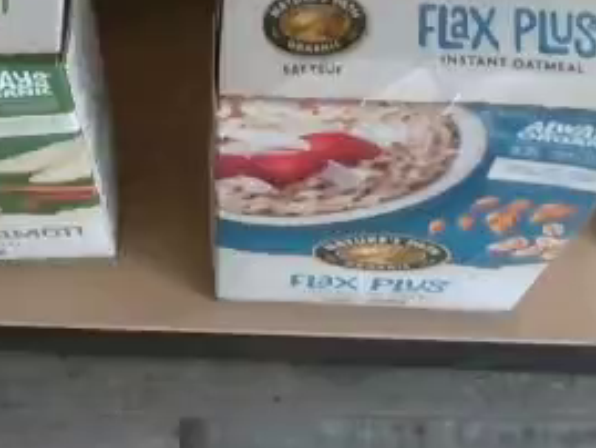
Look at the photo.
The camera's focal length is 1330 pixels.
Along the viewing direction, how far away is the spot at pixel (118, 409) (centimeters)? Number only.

63.6

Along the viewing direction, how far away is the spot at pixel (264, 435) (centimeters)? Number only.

63.5

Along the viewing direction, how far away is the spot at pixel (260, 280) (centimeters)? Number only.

53.2

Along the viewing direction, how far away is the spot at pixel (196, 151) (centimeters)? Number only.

58.9

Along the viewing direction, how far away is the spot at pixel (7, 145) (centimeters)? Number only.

43.3

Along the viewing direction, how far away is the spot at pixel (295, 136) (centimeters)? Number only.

40.3

